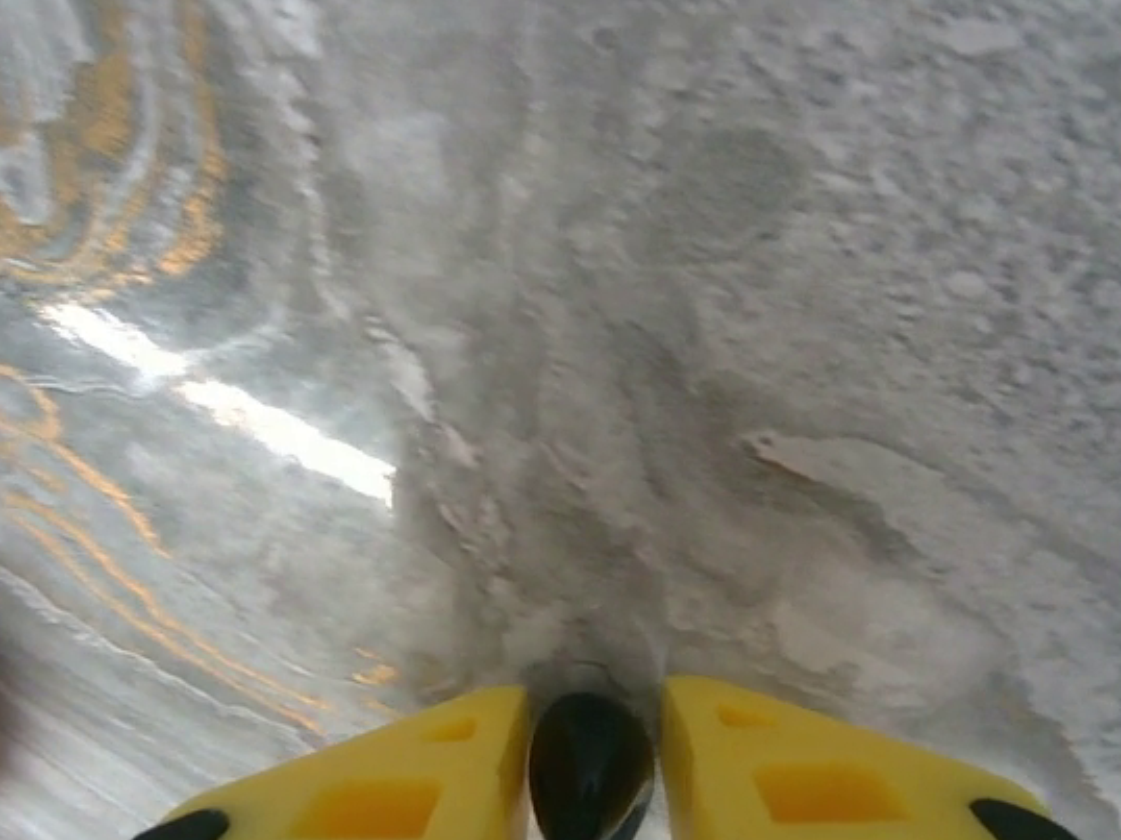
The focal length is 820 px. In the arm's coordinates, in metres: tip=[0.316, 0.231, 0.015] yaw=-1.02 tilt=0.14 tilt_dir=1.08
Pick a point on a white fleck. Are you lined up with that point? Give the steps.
White fleck: pixel (976, 38)
Spot straight below the gripper: (598, 717)
Offset right in the image ≈ 0.032 m
Offset up in the image ≈ 0.071 m
Image right, in the arm's axes = (cos(yaw), sin(yaw)) = (cos(-1.02), sin(-1.02)) = (0.523, -0.852)
Image up, in the arm's axes = (-sin(yaw), cos(yaw)) = (0.852, 0.523)
Move = offset right · image right + offset up · image up = 0.032 · (0.523, -0.852) + 0.071 · (0.852, 0.523) = (0.077, 0.010) m
Goal = tip + move = (0.316, 0.231) + (0.077, 0.010) = (0.393, 0.241) m
Distance to move = √(0.077² + 0.010²) = 0.078 m
Lined up (within 0.02 m)? 0.078 ≥ 0.02, so no
